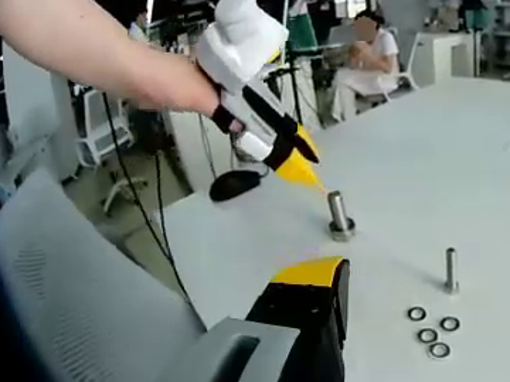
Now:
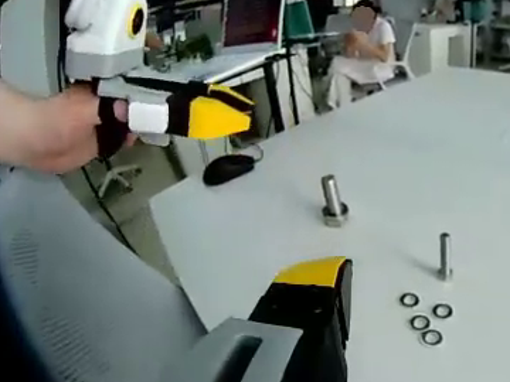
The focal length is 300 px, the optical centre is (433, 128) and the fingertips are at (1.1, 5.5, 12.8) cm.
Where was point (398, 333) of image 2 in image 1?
[406, 345]
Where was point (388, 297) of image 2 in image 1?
[396, 311]
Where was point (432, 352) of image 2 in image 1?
[440, 364]
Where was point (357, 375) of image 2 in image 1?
out of view
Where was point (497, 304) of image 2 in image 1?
[503, 316]
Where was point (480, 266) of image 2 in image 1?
[487, 279]
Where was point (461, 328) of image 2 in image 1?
[468, 341]
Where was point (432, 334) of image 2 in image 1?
[440, 346]
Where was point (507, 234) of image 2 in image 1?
out of view
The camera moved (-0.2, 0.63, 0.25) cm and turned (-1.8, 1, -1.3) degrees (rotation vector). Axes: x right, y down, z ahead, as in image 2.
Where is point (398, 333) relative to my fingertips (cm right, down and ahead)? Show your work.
Same point in image 1: (406, 345)
Lens distortion: too large to triangulate
Depth ≈ 22.5 cm
Right of the camera ≈ -3.2 cm
Down from the camera ≈ 18.6 cm
From the fingertips = (right, down, depth) - fingertips = (-3.2, 18.6, 22.5) - (1.1, 5.5, 12.8) = (-4.3, 13.1, 9.7) cm
If I closed now, would that point be between the fingertips? no
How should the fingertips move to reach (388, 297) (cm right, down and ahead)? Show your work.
Same point in image 1: (396, 311)
Lens distortion: too large to triangulate
Depth ≈ 26.4 cm
Right of the camera ≈ -4.5 cm
Down from the camera ≈ 17.0 cm
From the fingertips = (right, down, depth) - fingertips = (-4.5, 17.0, 26.4) - (1.1, 5.5, 12.8) = (-5.6, 11.5, 13.6) cm
If I closed now, would that point be between the fingertips? no
